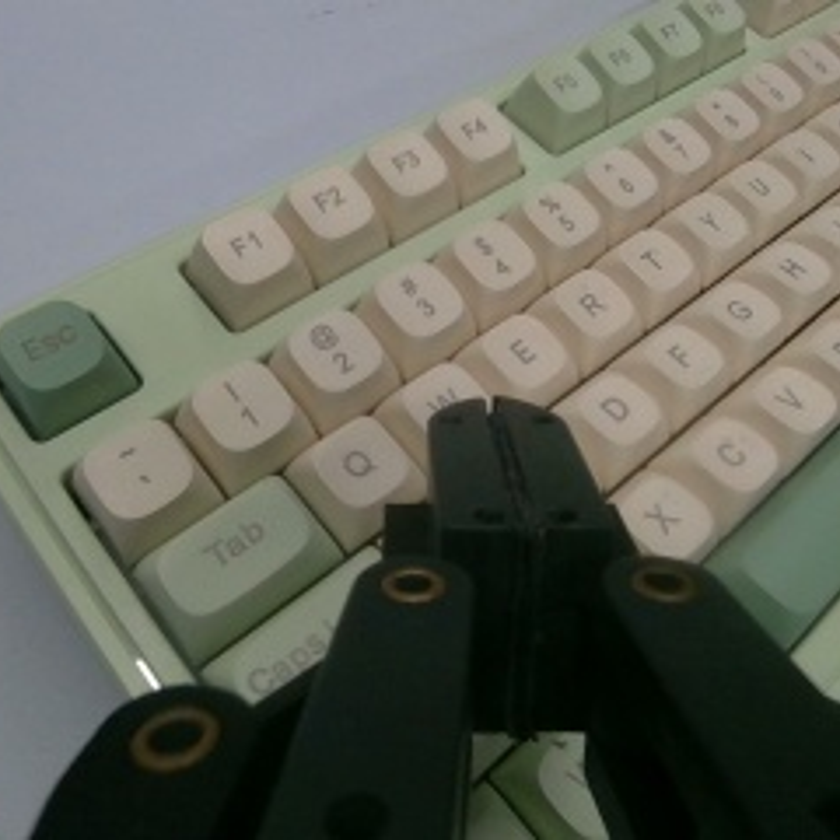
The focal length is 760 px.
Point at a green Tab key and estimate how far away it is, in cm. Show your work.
Location: (232, 544)
Opposite edges: (161, 621), (309, 514)
Span in pixels = sqrt((309 - 161)^2 + (621 - 514)^2) = 183 px
True span ≈ 2.6 cm
Depth = focal length * true span / span in pixels = 760 * 2.6 / 183 = 10.8 cm
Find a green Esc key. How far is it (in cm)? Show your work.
Location: (61, 358)
Opposite edges: (24, 316), (90, 415)
Span in pixels = sqrt((90 - 24)^2 + (415 - 316)^2) = 119 px
True span ≈ 1.9 cm
Depth = focal length * true span / span in pixels = 760 * 1.9 / 119 = 12.1 cm
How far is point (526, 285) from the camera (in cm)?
14.6
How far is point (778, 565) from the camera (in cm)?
12.3
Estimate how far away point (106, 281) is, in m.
0.14
